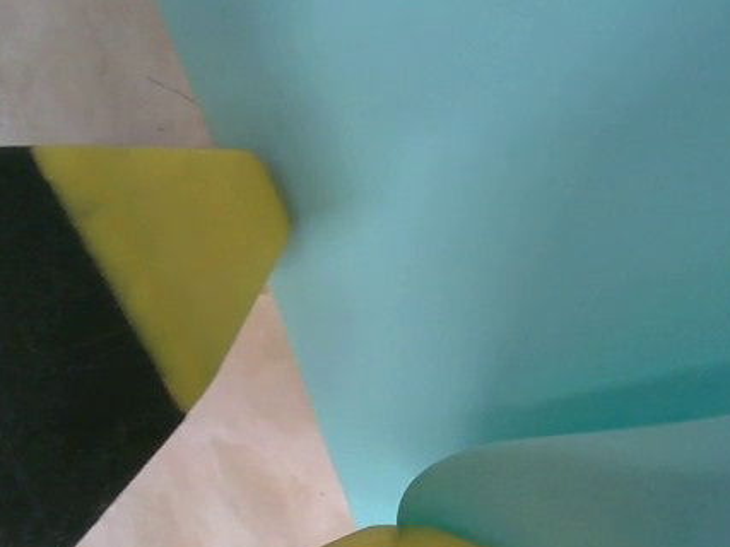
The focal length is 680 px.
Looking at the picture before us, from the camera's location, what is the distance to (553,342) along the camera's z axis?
86mm

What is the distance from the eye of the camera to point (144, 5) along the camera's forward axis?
0.129m

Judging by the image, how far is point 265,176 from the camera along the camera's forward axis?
0.110 m

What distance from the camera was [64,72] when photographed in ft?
0.508

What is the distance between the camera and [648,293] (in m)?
0.076

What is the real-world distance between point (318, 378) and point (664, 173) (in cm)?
6.8

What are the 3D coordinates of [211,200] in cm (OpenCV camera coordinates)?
(-2.0, -0.9, 9.0)

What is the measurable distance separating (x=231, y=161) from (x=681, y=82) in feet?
0.197

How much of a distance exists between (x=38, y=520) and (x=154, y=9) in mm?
94

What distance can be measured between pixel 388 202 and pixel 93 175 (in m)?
0.042

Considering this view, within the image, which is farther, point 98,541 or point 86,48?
point 98,541

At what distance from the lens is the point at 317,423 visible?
0.122 m

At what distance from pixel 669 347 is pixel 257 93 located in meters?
0.075

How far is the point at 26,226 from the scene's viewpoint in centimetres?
6.6

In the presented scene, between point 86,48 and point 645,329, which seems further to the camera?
point 86,48

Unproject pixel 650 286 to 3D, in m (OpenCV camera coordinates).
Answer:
(0.033, 0.001, 0.076)

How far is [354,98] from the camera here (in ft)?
0.325

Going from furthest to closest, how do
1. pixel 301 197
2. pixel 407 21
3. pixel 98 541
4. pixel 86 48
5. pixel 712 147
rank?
pixel 98 541 → pixel 86 48 → pixel 301 197 → pixel 407 21 → pixel 712 147

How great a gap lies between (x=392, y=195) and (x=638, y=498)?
2.06 inches

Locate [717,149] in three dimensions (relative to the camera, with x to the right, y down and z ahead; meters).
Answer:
(0.036, -0.013, 0.068)

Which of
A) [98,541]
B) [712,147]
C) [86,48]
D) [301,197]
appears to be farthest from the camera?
[98,541]

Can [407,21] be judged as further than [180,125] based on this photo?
No

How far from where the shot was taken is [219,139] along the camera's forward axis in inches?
4.81
